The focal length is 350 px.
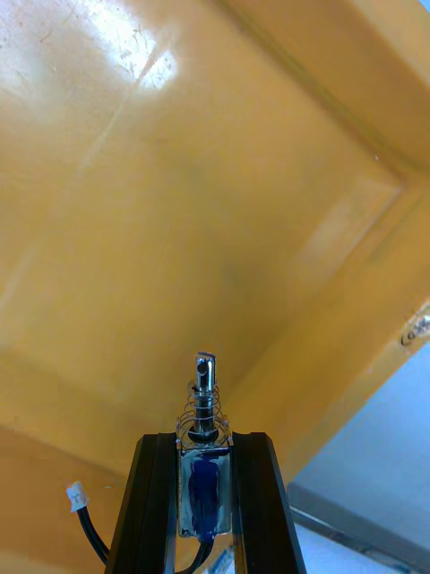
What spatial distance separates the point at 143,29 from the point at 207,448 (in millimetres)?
181

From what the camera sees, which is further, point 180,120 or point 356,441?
point 356,441

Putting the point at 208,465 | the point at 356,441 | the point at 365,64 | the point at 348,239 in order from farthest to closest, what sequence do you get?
the point at 356,441 → the point at 348,239 → the point at 365,64 → the point at 208,465

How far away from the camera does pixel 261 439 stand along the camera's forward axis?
9.7 cm

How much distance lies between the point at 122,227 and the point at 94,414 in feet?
0.420

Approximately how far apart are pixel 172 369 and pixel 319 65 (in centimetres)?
18.8

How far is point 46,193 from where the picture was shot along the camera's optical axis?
18.4 centimetres

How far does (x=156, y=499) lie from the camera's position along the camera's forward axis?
78 mm

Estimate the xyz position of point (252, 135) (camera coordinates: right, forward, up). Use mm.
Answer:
(24, 187, 76)

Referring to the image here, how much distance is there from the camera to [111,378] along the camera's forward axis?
8.88 inches

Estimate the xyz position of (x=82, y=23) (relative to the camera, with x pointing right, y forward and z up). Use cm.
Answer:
(-5.7, 16.2, 11.8)

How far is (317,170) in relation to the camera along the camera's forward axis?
19.7cm

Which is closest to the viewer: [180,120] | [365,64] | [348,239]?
[365,64]

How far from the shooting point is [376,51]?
0.141m

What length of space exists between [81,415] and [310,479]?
0.185 meters

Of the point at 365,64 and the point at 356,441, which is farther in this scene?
the point at 356,441

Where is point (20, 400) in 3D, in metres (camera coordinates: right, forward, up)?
(-0.119, 0.223, -0.078)

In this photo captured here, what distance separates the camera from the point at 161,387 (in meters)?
0.232

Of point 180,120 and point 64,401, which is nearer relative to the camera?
point 180,120

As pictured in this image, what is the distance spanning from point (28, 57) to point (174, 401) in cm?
20.9

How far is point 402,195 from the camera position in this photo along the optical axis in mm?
202

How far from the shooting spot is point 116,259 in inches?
7.89

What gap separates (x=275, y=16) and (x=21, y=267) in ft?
0.589
